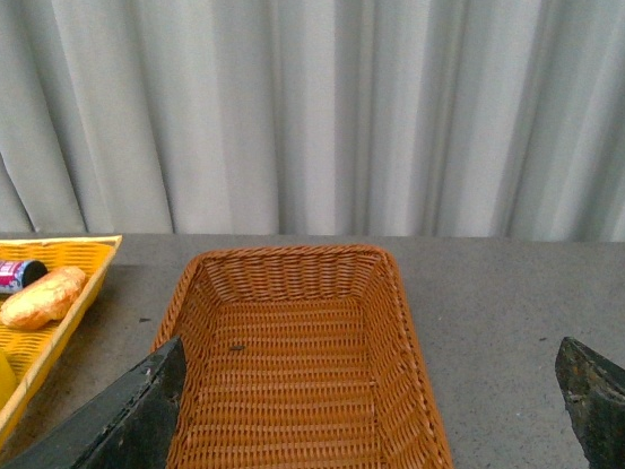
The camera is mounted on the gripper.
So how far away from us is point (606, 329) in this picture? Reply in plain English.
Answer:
The distance between the lens and point (606, 329) is 512 millimeters.
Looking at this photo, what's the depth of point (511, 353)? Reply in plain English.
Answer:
The camera is separated from point (511, 353) by 481 millimeters.
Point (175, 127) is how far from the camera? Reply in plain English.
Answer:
Along the camera's viewing axis, point (175, 127) is 654 millimeters out.
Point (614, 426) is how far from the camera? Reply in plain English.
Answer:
From the look of it, point (614, 426) is 79 millimeters from the camera.
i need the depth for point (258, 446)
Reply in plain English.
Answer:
Point (258, 446) lies at roughly 374 millimeters from the camera.
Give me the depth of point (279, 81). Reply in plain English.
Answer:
In camera coordinates, point (279, 81) has a depth of 630 millimeters.
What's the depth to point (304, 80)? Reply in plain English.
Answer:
Point (304, 80) sits 617 millimeters from the camera.
